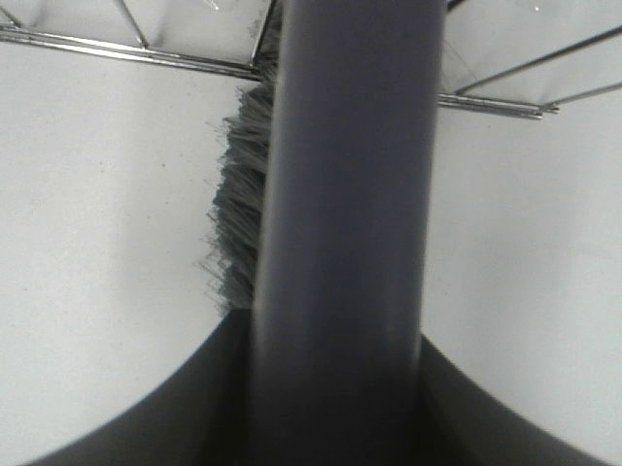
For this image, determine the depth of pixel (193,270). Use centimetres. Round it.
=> About 18 cm.
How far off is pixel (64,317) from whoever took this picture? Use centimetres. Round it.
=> 17 cm from the camera.
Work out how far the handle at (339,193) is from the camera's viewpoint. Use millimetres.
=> Close to 79 mm.
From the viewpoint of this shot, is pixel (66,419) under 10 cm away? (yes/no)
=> no
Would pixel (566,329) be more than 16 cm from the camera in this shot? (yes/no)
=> yes
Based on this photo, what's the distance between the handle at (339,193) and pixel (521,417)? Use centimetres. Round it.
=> I'd say 4 cm.
